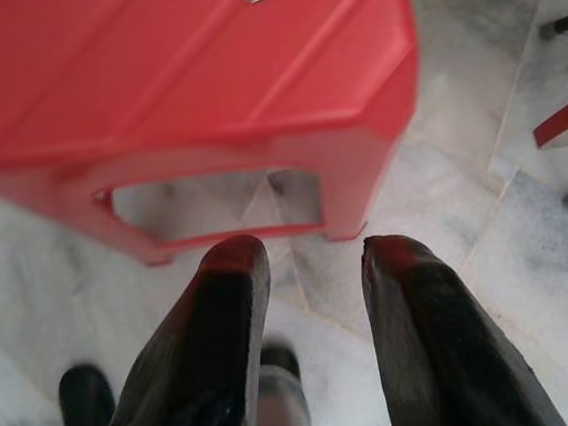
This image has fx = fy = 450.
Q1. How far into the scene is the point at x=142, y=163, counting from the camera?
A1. 0.247 meters

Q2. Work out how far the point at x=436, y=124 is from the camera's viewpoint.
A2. 0.688 meters

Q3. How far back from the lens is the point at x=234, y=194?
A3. 0.668 meters

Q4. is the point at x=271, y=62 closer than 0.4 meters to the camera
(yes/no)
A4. Yes

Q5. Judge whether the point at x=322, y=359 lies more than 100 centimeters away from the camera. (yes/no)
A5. No

